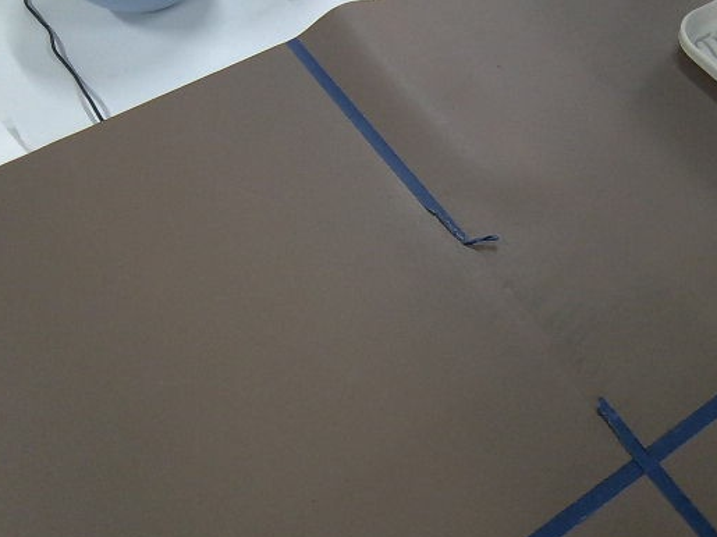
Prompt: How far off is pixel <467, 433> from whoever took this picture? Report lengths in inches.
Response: 14.1 inches.

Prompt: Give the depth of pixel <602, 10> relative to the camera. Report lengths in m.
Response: 0.532 meters.

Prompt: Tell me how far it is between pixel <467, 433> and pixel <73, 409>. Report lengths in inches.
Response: 8.9 inches.

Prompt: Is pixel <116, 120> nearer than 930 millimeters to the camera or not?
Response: Yep.

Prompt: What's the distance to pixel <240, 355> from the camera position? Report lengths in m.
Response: 0.388 meters.

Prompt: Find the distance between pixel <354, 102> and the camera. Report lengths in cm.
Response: 48.9 centimeters.

